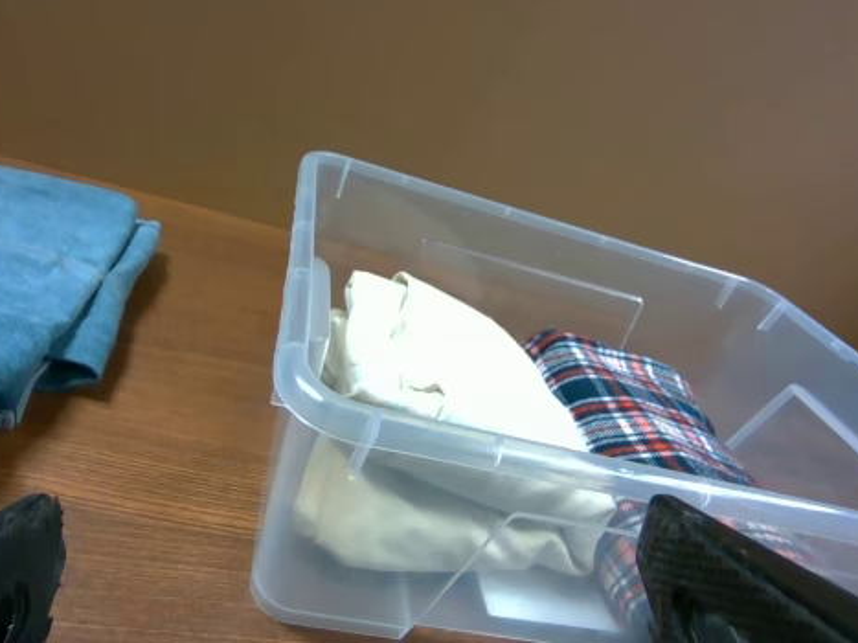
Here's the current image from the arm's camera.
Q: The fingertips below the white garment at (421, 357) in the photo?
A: yes
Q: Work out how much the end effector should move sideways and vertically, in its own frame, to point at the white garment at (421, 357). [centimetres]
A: right 3.7 centimetres, down 9.9 centimetres
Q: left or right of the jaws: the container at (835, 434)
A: right
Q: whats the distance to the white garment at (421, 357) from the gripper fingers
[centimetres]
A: approximately 24.7 centimetres
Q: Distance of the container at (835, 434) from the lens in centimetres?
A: approximately 37.2 centimetres
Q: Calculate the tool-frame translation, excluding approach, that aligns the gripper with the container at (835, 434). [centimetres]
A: right 30.2 centimetres, down 16.0 centimetres
